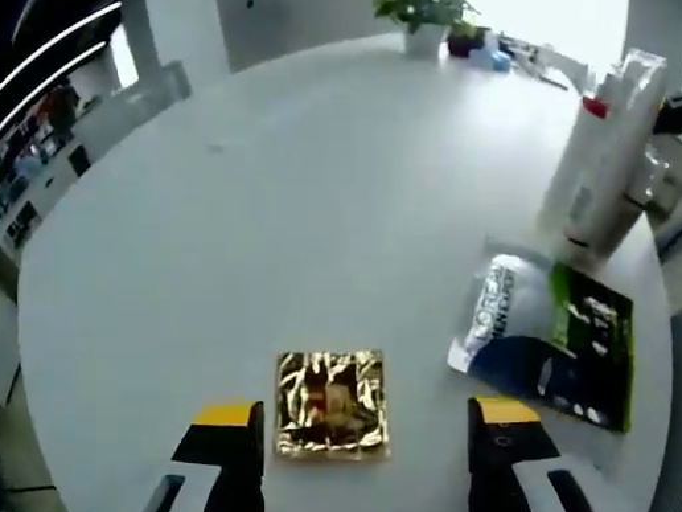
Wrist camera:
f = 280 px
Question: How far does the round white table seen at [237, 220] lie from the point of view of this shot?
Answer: 24.5 centimetres

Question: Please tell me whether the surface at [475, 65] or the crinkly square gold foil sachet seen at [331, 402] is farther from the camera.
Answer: the surface at [475, 65]

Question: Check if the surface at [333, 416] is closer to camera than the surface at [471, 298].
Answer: yes

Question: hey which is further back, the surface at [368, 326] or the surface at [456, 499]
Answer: the surface at [368, 326]

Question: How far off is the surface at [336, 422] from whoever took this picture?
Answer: 13.0 centimetres

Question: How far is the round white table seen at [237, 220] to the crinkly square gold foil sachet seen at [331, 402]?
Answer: 18.0 centimetres

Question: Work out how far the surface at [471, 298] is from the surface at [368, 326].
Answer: 7.2 centimetres

